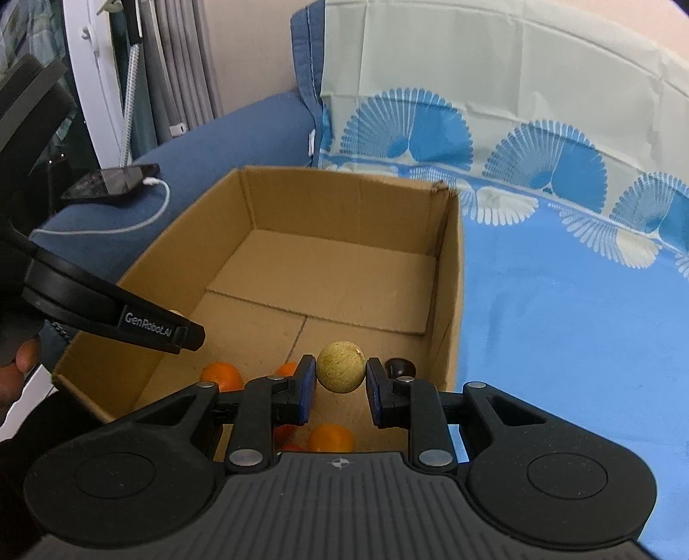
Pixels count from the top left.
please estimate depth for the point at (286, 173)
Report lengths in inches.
~15.2 in
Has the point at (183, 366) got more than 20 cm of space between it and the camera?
yes
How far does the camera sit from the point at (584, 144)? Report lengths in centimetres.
~44.5 cm
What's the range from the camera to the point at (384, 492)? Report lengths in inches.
~1.9 in
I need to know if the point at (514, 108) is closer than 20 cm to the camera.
no
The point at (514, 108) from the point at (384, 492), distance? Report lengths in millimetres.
~648 mm
